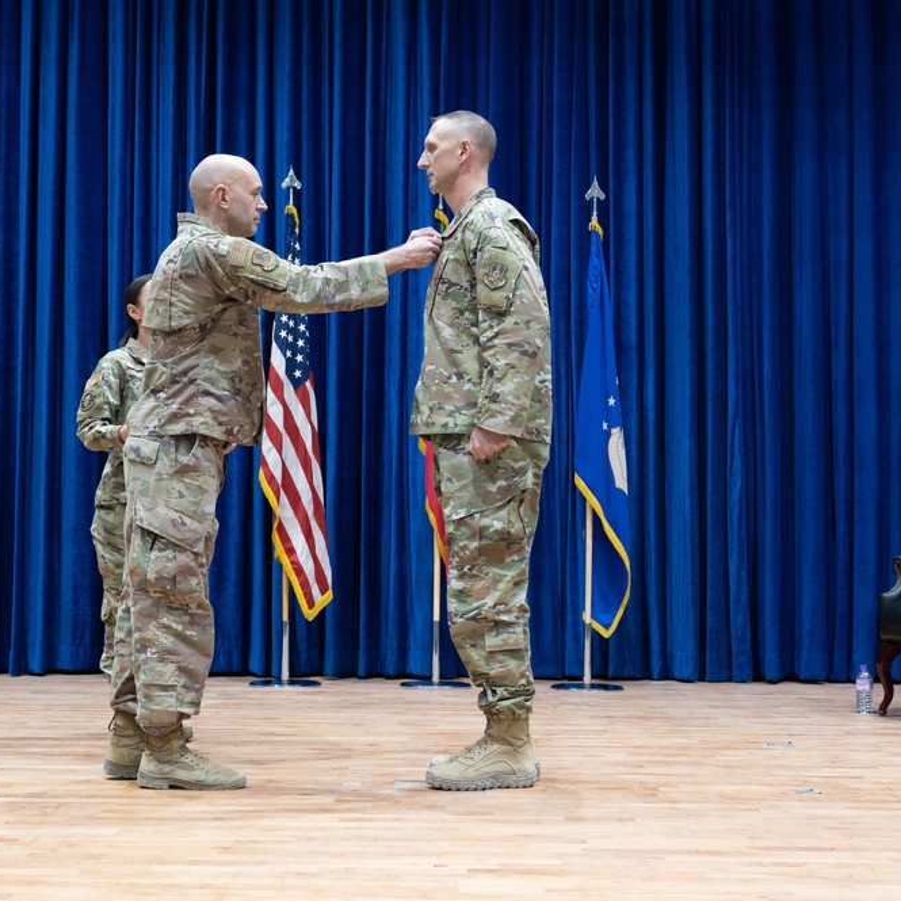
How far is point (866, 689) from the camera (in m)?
4.67
